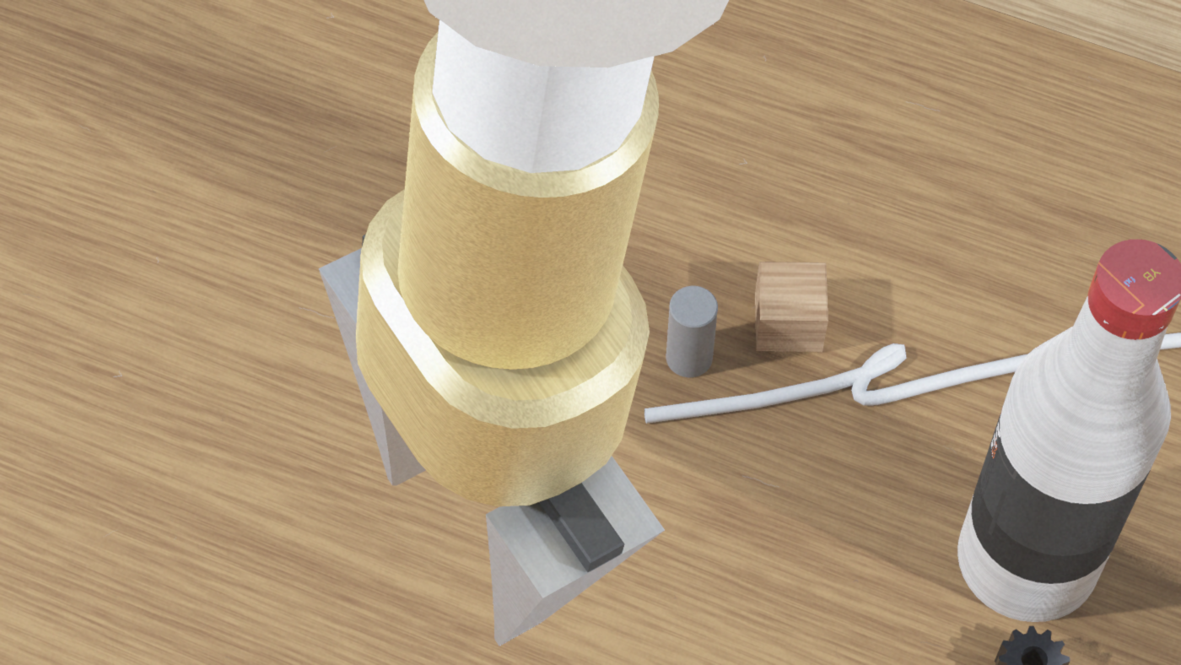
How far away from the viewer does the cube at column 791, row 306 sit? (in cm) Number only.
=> 103.9
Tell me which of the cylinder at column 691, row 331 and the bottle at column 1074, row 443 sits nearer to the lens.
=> bottle
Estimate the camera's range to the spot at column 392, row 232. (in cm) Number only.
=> 52.2
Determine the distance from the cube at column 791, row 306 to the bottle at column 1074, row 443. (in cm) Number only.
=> 19.7
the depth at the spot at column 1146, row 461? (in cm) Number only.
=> 88.2
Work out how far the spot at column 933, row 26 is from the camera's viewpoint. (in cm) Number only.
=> 115.0
